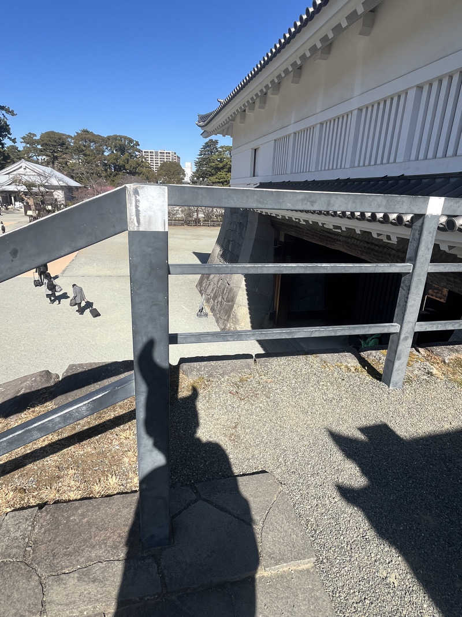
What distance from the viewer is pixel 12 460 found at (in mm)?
1752

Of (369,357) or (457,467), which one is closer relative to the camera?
(457,467)

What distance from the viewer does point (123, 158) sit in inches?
1791

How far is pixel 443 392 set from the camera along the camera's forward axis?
238 centimetres

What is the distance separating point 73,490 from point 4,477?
1.17 ft

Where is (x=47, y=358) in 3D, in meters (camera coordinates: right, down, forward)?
(-4.22, 1.16, 8.10)

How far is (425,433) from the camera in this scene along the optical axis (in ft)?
6.62

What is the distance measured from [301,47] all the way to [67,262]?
1483 centimetres

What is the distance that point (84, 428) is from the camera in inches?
76.5

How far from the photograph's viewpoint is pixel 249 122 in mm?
10164

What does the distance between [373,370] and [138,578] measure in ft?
6.50

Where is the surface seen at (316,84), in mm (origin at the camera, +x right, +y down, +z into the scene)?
(1544, -4052, 6383)

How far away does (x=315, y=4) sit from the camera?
4453 millimetres

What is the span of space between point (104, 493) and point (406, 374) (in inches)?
82.7

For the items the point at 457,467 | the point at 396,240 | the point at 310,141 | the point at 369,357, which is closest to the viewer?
the point at 457,467

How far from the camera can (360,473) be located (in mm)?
1713

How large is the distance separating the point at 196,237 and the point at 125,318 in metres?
14.3

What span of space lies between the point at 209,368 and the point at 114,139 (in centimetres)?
5523

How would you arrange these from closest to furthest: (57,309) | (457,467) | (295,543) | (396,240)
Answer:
1. (295,543)
2. (457,467)
3. (396,240)
4. (57,309)

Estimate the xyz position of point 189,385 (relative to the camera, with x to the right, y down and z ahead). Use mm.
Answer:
(-273, 501, 2299)

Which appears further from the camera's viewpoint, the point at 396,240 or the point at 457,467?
the point at 396,240

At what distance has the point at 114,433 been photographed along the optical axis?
189 cm

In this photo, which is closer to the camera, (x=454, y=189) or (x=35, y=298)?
(x=454, y=189)
